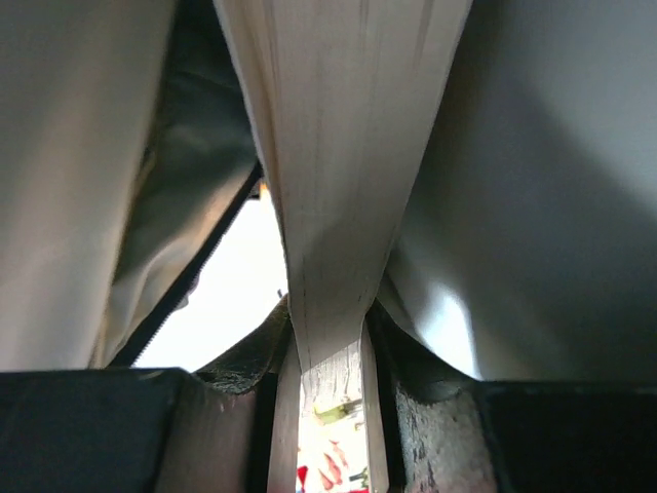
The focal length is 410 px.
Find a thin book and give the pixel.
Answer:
[339, 154]

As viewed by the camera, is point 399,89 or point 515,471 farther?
point 399,89

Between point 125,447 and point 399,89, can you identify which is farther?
point 399,89

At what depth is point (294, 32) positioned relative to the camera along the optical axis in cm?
6.0

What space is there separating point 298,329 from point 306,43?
0.252ft

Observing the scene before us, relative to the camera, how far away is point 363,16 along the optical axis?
0.206 feet

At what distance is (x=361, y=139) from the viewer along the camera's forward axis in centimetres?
8.0

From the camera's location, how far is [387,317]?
0.114 meters

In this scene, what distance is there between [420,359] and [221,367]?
0.132 feet

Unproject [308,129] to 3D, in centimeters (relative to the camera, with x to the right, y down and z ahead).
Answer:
(-0.5, -2.3, 7.4)

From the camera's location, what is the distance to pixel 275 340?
0.096 meters

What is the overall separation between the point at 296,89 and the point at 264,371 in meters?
0.051

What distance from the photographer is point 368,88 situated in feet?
0.235

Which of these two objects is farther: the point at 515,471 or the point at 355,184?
the point at 355,184

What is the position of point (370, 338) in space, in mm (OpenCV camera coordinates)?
(9, 22, 106)

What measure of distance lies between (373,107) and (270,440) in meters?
0.063

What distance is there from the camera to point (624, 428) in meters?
0.031

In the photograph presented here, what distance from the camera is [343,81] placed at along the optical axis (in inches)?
2.72
